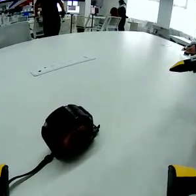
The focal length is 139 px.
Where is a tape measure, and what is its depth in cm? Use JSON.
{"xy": [68, 130], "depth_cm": 20.5}
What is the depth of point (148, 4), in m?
3.784
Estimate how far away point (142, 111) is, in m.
0.372
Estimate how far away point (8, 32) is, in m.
0.805
